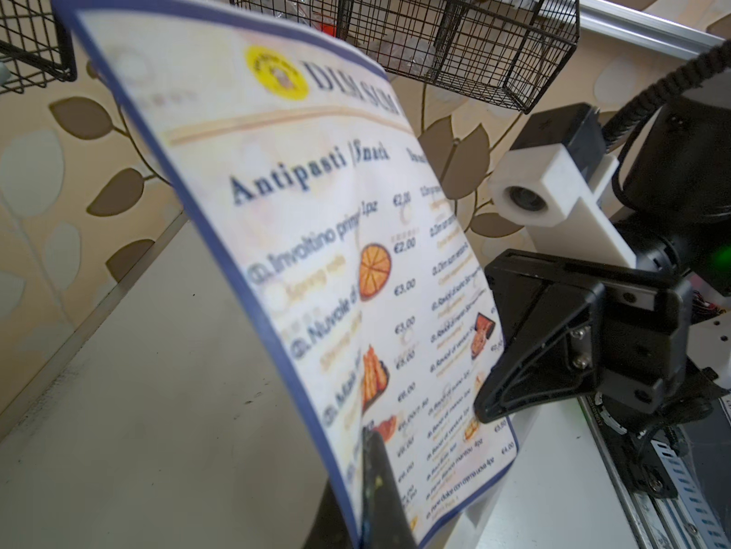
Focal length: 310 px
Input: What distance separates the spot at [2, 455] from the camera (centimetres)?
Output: About 28.9 cm.
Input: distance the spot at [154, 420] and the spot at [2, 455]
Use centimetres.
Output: About 12.6 cm.
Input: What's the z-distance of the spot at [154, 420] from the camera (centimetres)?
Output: About 33.7 cm.
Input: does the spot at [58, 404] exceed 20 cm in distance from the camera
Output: Yep.
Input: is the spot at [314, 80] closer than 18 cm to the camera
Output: Yep.
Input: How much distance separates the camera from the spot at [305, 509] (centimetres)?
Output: About 31.5 cm.
